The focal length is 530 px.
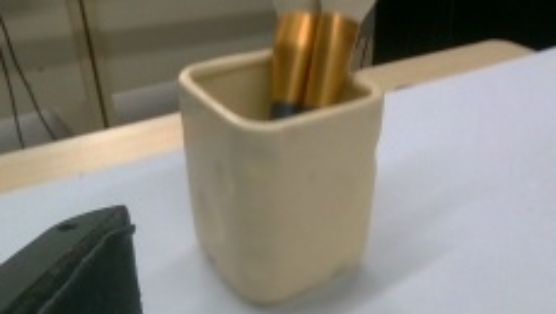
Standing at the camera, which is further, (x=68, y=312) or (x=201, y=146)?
(x=201, y=146)

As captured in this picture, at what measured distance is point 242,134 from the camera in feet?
0.72

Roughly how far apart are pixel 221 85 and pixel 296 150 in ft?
0.25

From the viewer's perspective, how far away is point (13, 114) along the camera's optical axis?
138.8cm

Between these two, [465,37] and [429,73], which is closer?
[429,73]

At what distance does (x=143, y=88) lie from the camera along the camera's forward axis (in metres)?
1.58

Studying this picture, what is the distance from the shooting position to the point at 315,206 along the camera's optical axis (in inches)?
9.78

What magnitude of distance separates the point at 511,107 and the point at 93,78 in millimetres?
1222

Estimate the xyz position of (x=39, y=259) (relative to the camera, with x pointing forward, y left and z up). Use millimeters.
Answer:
(75, 33, -14)

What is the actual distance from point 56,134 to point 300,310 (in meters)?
1.37

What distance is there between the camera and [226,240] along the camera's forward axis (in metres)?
0.26

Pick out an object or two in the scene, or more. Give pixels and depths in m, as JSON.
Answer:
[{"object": "cup", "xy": [284, 184], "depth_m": 0.232}]

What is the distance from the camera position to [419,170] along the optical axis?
0.40m

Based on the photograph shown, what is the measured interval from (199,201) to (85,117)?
132.5cm

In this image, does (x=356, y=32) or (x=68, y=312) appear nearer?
(x=68, y=312)

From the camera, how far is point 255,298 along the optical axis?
26.9 centimetres

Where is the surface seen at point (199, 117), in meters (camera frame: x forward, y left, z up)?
(0.246, 0.035, 0.018)

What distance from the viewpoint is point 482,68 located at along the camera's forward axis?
58.1 centimetres
